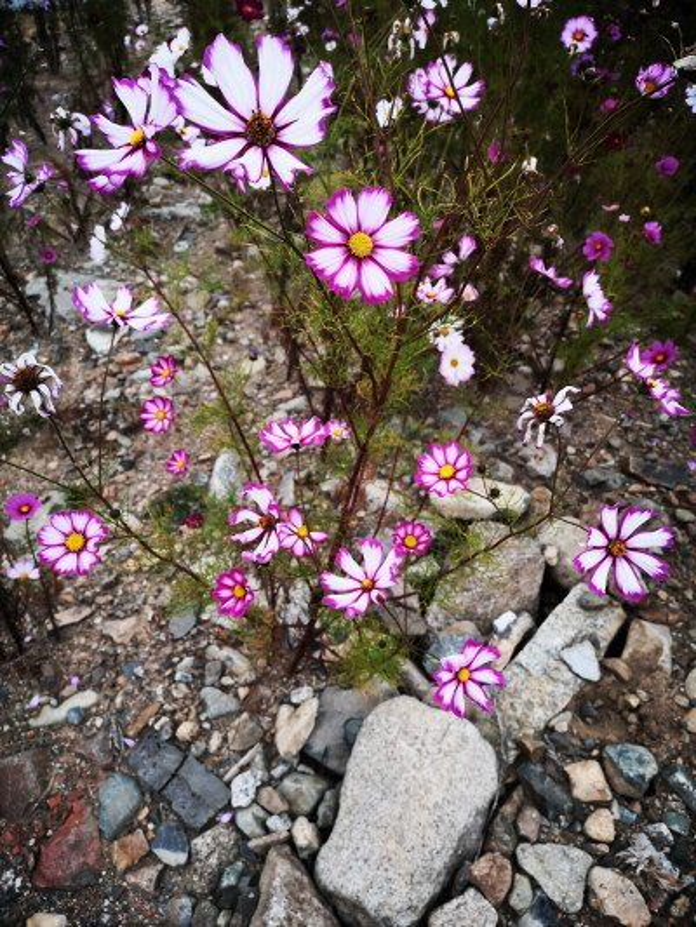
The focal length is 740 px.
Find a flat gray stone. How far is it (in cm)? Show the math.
Location: (548, 666)
Edges: (493, 741), (604, 599)
Apparent size = sqrt((604 - 493)**2 + (741 - 599)**2) = 180 px
Physical size ~ 15.9 cm
Distance from the camera = focal length * physical size / apparent size = 740 * 15.9 / 180 = 65.4 cm
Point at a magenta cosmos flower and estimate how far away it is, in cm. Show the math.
Location: (254, 112)
Edges: (180, 113), (334, 106)
Apparent size = sqrt((334 - 180)**2 + (113 - 106)**2) = 154 px
Physical size ~ 7.5 cm
Distance from the camera = focal length * physical size / apparent size = 740 * 7.5 / 154 = 36.0 cm
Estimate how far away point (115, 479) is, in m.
0.829
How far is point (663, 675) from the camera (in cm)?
65.0
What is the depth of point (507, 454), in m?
0.812
